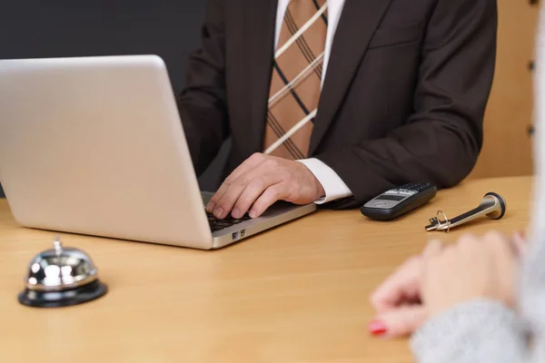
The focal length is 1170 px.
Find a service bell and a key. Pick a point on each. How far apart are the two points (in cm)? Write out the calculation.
Service bell: at (61, 279), depth ≈ 116.2 cm
Key: at (483, 209), depth ≈ 142.4 cm
Gap in the image plane ≈ 47.3 cm
Depth gap = 142.4 - 116.2 = 26.2 cm
Total distance = √(gap in the image plane² + depth gap²) = √(47.3² + 26.2²) = 54.1 cm
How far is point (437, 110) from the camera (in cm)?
172.9
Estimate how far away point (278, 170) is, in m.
1.494
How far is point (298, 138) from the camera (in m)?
1.872
